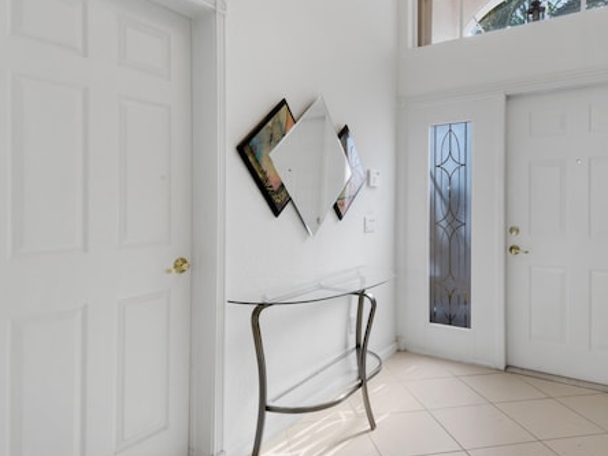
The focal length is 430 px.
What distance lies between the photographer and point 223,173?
1891 millimetres

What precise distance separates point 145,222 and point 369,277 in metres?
1.41

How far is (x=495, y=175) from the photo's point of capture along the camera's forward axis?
301cm

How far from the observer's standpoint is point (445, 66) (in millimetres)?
3156

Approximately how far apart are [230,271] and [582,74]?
8.30 feet

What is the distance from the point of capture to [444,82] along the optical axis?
3168 mm

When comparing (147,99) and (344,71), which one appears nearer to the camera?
(147,99)

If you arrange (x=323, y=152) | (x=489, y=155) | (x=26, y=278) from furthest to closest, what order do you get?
1. (x=489, y=155)
2. (x=323, y=152)
3. (x=26, y=278)

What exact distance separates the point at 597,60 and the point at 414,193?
1487mm

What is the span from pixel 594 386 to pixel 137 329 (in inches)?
110

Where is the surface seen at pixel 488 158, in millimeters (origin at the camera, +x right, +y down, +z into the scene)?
(1342, -510, 3035)

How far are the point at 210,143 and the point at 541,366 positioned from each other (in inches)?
106

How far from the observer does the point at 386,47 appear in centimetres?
324

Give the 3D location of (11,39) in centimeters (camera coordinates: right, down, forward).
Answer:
(-91, -59, 135)

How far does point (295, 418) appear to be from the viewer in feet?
7.88

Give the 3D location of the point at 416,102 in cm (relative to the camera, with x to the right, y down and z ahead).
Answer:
(90, -100, 331)

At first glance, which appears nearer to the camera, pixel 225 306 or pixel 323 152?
pixel 225 306

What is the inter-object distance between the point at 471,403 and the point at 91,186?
2.35m

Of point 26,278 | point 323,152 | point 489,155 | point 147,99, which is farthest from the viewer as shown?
point 489,155

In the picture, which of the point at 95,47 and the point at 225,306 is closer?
the point at 95,47

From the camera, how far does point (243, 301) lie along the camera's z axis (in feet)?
6.56

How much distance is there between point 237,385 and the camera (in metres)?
2.04

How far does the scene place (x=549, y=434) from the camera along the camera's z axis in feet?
7.24
